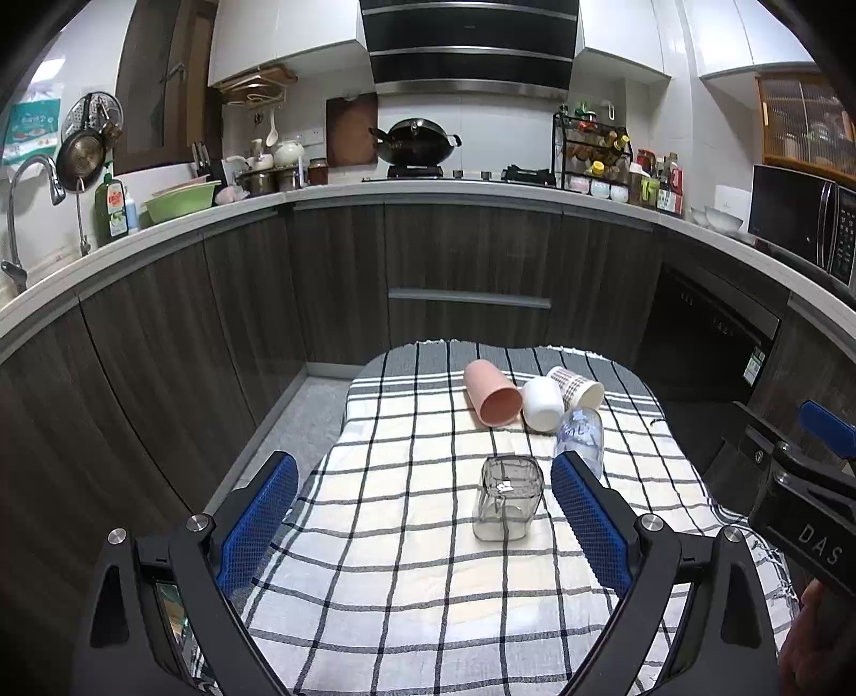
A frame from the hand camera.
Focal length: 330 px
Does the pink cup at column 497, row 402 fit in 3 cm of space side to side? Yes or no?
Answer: No
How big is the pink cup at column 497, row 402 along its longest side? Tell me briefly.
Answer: Best guess, 11.8 cm.
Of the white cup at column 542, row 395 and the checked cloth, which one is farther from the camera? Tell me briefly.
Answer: the white cup
